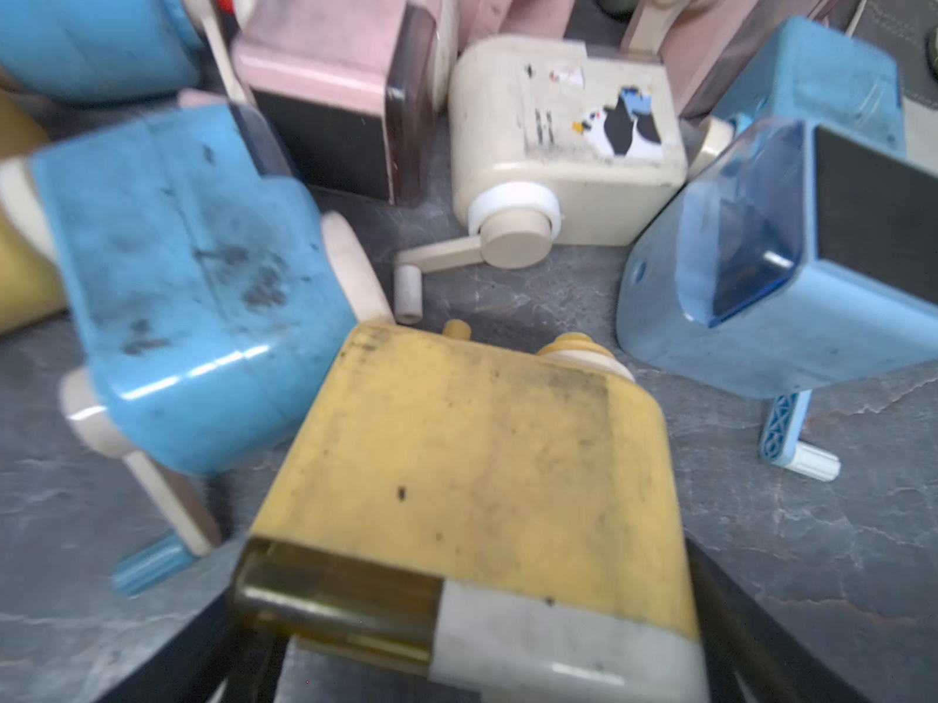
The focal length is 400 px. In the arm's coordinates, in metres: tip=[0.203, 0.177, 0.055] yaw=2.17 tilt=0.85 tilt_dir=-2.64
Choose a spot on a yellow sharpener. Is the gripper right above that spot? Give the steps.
Yellow sharpener: pixel (464, 550)
Going straight down, the gripper lands at: (477, 568)
Error right in the picture: about -0.007 m
Error up in the picture: about 0.006 m
Picture right, in the arm's axes = (cos(yaw), sin(yaw)) = (cos(2.17), sin(2.17)) = (-0.564, 0.826)
Picture up, in the arm's axes = (-sin(yaw), cos(yaw)) = (-0.826, -0.564)
Move = error right * picture right + error up * picture up = -0.007 * (-0.564, 0.826) + 0.006 * (-0.826, -0.564) = (-0.001, -0.009) m
Goal = tip + move = (0.203, 0.177) + (-0.001, -0.009) = (0.202, 0.168) m
Distance to move = sqrt((-0.001)^2 + (-0.009)^2) = 0.009 m
Lined up (within 0.02 m)? 0.009 < 0.02, so yes
